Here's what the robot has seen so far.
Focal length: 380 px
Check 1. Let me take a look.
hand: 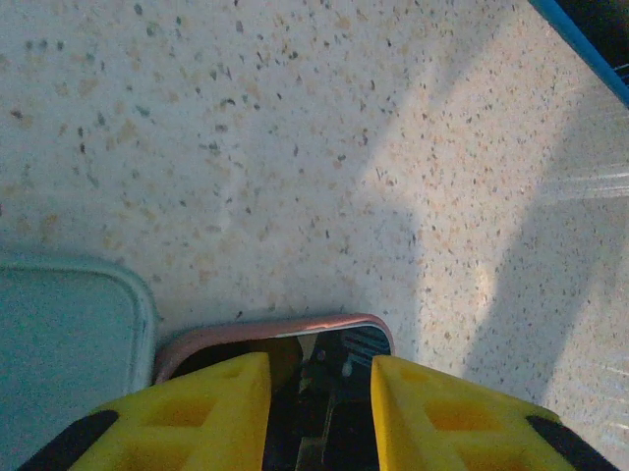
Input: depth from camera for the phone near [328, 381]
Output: 111mm
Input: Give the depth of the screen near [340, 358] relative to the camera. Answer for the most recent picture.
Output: 113mm
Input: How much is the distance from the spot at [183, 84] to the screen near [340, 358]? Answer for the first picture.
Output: 87mm
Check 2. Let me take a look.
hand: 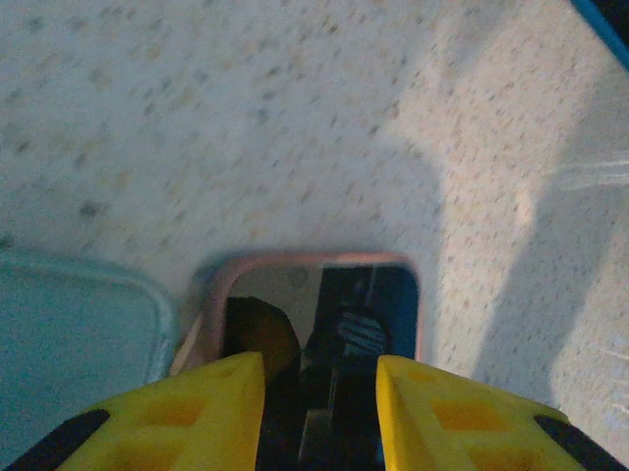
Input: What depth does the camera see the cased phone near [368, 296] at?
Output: 116mm
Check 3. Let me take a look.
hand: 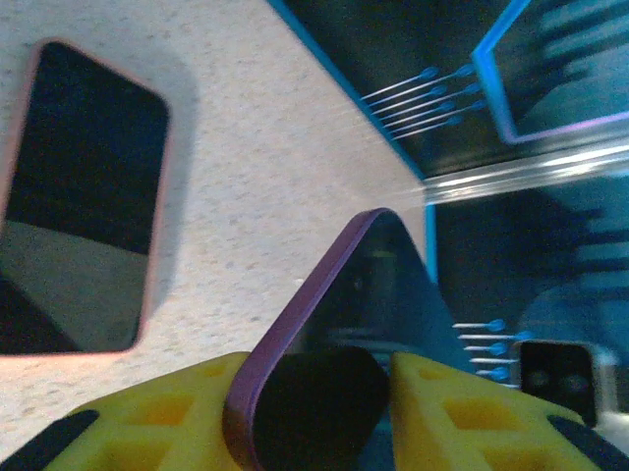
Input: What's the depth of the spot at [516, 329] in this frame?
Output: 597mm
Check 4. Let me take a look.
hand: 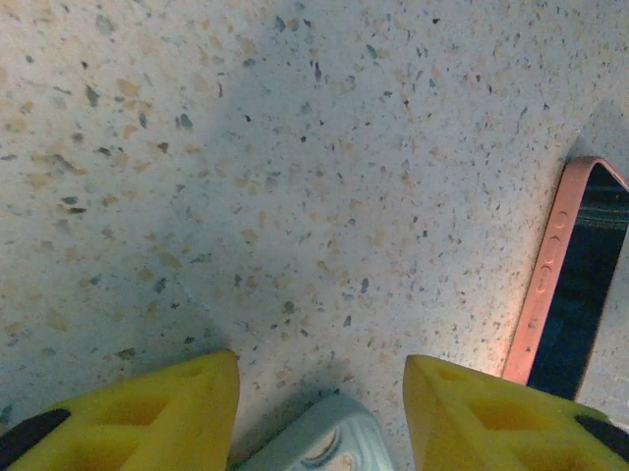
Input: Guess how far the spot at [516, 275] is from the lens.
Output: 170mm
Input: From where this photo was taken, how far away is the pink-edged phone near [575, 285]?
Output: 184mm
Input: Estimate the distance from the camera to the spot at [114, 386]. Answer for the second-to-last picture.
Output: 195mm
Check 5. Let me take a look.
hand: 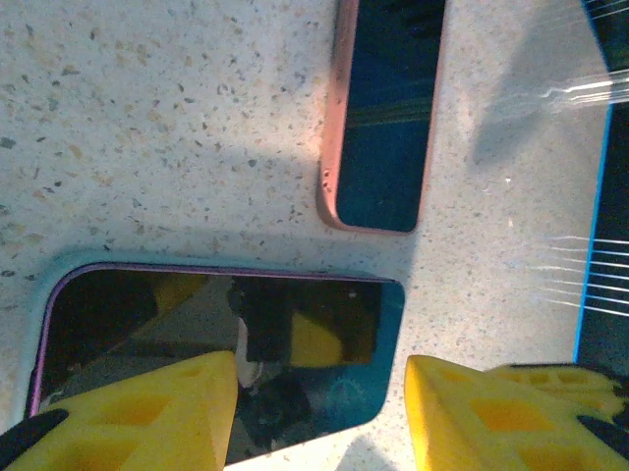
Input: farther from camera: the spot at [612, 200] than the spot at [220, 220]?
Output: yes
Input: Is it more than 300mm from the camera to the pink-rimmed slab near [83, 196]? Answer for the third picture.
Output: no
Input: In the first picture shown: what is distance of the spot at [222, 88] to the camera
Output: 103mm
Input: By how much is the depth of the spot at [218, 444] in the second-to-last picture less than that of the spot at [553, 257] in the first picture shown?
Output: 146mm
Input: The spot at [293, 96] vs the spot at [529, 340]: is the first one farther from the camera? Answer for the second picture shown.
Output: no
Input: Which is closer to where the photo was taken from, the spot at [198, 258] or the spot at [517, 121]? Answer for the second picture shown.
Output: the spot at [198, 258]
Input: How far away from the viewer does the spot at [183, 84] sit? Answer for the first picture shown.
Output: 97mm
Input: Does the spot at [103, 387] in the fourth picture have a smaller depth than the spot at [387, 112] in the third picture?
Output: yes
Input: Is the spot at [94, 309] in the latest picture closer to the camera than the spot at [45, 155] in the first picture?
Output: no
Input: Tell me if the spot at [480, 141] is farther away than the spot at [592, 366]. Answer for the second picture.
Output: no
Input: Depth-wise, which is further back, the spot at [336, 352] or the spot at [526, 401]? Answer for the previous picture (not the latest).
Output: the spot at [336, 352]
